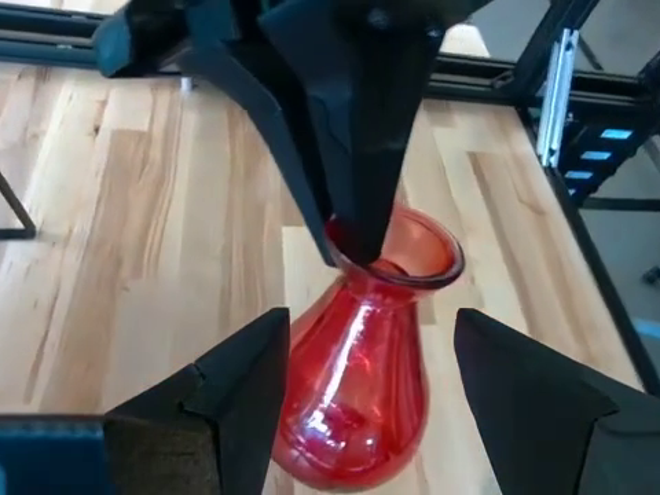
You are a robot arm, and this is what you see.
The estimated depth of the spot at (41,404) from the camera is 30.3 cm.
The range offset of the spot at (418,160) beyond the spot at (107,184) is 9.3 cm.
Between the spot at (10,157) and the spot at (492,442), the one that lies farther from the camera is the spot at (10,157).
